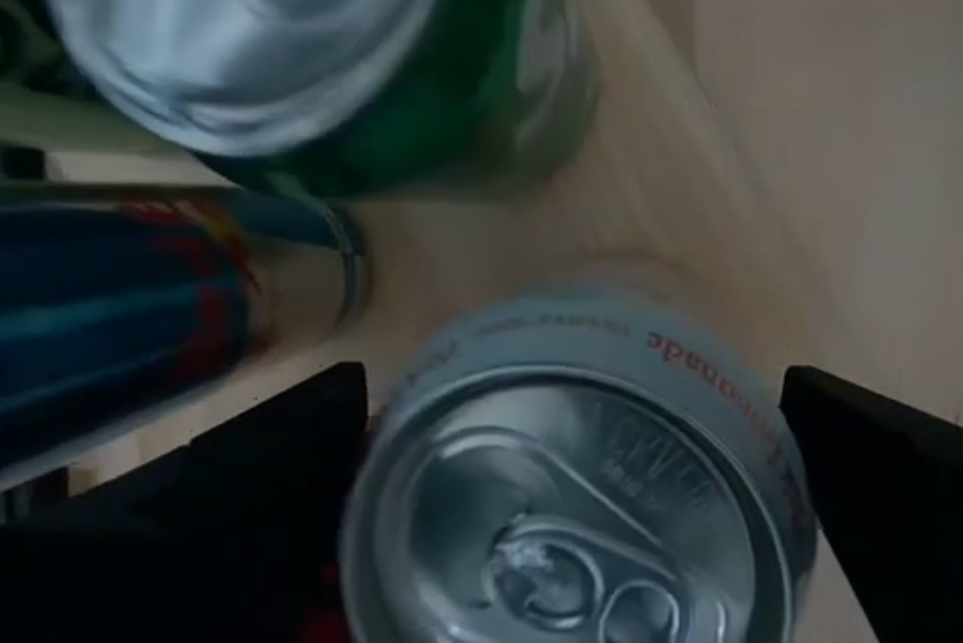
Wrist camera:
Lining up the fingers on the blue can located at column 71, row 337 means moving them 8.2 centimeters left and 1.2 centimeters up.
